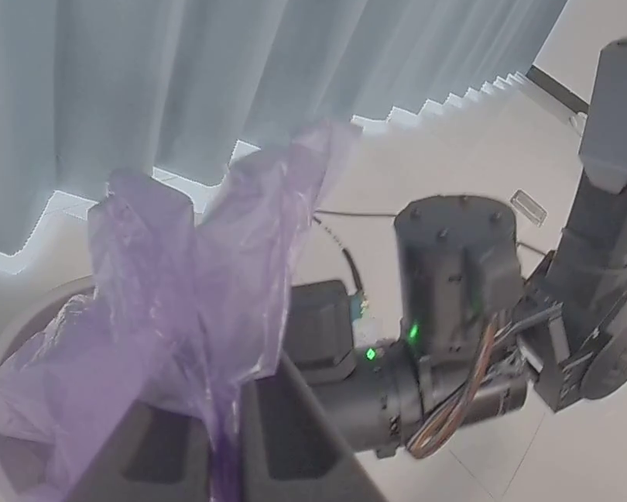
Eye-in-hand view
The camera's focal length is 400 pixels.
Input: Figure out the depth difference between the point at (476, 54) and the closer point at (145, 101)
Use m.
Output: My estimate is 0.86 metres.
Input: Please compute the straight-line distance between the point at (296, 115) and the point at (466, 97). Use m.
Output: Somewhere around 1.11 metres.
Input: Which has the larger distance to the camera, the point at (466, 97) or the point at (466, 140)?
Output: The point at (466, 97) lies farther out.
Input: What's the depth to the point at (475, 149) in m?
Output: Its depth is about 1.30 metres.
